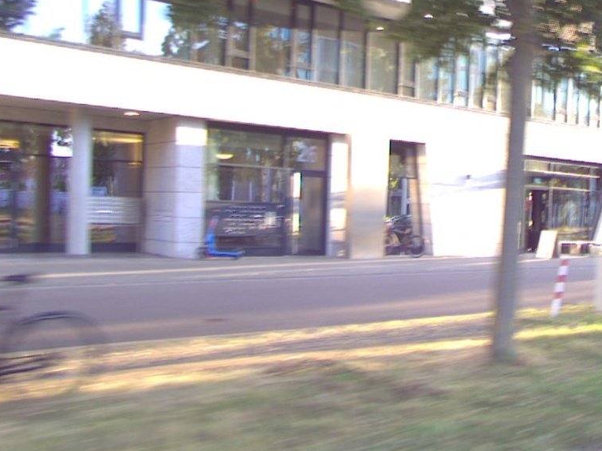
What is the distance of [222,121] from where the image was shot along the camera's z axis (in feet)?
68.1

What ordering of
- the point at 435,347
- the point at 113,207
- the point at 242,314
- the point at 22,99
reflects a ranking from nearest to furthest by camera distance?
the point at 435,347 < the point at 242,314 < the point at 22,99 < the point at 113,207

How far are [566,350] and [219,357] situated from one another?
3.52 meters

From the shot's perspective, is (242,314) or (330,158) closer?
(242,314)

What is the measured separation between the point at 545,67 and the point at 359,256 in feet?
43.8

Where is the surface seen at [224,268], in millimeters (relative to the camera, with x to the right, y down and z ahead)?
(-1631, 910, 17658)

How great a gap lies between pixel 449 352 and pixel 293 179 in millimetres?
14749

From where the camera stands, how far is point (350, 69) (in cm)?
2286

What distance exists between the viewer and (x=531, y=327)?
31.2ft

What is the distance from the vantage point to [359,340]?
29.3 feet

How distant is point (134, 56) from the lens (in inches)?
754

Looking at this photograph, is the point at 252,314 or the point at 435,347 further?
the point at 252,314

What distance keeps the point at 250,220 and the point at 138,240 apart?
291 centimetres

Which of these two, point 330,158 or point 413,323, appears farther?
point 330,158

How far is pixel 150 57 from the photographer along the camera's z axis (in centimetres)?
1939

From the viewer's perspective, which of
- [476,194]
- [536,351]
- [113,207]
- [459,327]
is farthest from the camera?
[476,194]

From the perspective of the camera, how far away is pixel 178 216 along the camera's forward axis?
65.6 ft

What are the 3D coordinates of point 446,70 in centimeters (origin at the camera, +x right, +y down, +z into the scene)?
(179, -182, 940)

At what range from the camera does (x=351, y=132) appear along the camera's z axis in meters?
21.6

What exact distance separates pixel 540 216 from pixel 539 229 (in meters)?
5.55

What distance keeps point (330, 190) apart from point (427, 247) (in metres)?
3.33

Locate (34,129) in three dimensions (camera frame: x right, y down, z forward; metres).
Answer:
(-6.64, -2.33, 20.97)

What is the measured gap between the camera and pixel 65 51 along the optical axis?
59.4 feet
